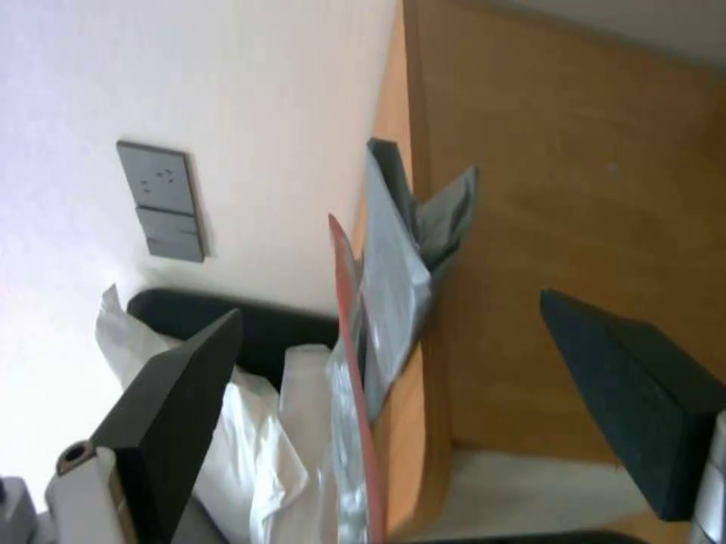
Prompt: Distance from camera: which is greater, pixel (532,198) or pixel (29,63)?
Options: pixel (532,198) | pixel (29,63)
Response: pixel (29,63)

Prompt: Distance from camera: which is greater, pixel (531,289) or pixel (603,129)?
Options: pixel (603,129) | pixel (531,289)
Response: pixel (603,129)

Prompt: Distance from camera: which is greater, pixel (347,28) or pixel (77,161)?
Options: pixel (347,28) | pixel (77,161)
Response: pixel (77,161)

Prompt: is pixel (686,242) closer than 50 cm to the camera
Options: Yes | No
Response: Yes

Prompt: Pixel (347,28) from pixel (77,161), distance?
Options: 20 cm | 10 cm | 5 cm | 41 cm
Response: 41 cm

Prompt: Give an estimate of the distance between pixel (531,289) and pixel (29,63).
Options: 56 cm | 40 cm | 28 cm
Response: 56 cm

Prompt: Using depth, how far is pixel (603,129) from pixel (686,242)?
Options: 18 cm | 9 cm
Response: 9 cm

